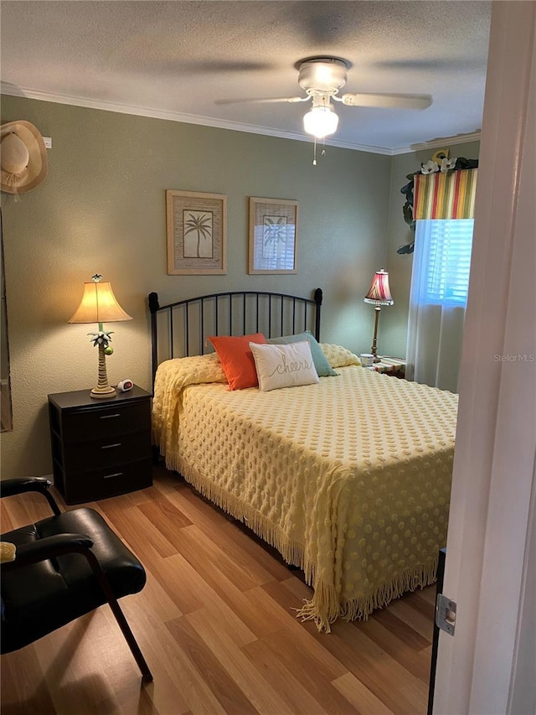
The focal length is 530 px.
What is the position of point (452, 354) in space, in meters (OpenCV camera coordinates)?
(1.51, -0.03, 4.30)

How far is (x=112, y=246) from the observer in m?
3.55

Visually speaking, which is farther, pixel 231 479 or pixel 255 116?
pixel 255 116

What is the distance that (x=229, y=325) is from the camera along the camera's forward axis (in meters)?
4.11

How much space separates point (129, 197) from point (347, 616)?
9.40ft

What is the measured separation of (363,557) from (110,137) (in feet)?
9.74

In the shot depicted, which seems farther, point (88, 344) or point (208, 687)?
point (88, 344)

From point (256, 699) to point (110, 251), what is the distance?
9.06ft

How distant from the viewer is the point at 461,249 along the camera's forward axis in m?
4.16

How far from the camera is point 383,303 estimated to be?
4500 mm

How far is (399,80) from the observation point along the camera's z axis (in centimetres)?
277

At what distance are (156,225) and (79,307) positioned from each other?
813 millimetres

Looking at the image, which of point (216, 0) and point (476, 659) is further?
point (216, 0)

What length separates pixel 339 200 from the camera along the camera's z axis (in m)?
4.51

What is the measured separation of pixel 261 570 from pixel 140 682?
0.84 m

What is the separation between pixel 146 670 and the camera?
1.93 m

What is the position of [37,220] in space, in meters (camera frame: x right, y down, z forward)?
(-1.44, -0.85, 3.28)

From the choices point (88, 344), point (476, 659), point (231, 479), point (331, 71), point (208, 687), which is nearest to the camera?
point (476, 659)

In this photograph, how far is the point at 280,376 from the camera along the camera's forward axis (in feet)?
11.5

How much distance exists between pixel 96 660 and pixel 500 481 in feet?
6.21

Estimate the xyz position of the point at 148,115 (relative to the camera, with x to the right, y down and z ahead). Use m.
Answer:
(-0.80, -1.63, 3.54)

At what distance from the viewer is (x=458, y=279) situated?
13.8 ft

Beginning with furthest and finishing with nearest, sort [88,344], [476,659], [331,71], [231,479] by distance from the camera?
[88,344]
[231,479]
[331,71]
[476,659]
